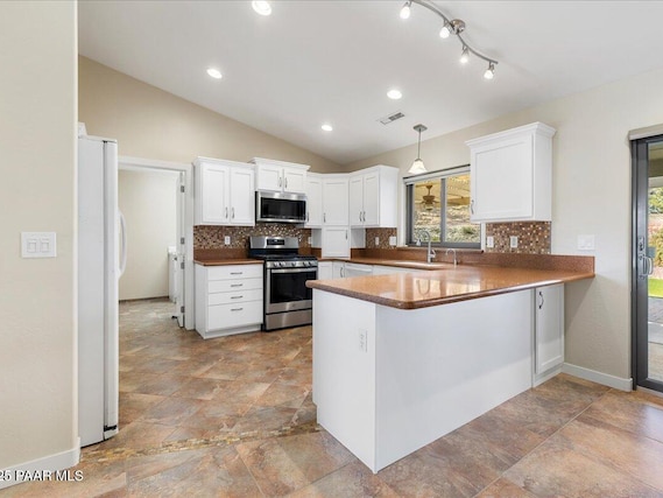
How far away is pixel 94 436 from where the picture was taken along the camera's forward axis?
198 centimetres

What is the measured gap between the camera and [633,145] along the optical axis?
2.54 metres

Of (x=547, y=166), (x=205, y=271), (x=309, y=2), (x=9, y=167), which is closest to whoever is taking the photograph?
(x=9, y=167)

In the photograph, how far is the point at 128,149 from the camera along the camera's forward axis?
4.03 m

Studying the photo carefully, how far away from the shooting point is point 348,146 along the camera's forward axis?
4991mm

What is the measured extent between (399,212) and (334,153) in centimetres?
147

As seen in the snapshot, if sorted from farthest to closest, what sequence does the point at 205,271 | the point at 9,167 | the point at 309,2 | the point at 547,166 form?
the point at 205,271
the point at 547,166
the point at 309,2
the point at 9,167

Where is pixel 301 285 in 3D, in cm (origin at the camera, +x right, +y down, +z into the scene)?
(-40, 49, 454)

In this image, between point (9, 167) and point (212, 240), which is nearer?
point (9, 167)

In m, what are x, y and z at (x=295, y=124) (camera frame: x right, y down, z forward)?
(-0.48, -1.68, 4.55)

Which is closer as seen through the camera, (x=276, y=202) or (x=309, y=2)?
(x=309, y=2)

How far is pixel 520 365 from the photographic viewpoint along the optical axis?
2.51m

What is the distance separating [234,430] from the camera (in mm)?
2107

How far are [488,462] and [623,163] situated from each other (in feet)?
8.04

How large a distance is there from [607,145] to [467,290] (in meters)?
2.06

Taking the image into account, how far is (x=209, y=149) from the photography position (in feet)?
15.0

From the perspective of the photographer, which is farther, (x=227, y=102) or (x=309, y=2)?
(x=227, y=102)

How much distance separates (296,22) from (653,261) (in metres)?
3.37

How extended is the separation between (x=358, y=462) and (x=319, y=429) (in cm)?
38

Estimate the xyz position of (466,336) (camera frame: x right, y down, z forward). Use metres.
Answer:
(0.85, 0.55, 2.10)

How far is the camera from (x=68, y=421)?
5.84ft

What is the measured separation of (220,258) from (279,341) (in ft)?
4.84

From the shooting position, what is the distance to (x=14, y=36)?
1659 mm
